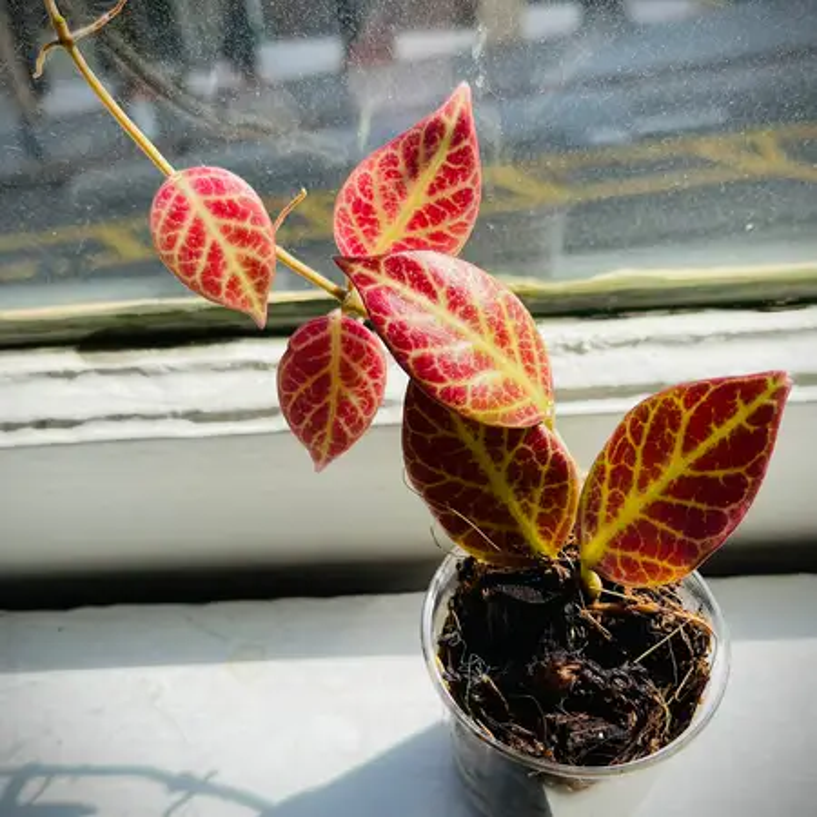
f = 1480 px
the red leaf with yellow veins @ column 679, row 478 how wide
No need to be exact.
0.03 m
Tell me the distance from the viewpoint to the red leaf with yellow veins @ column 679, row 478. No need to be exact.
0.32 m
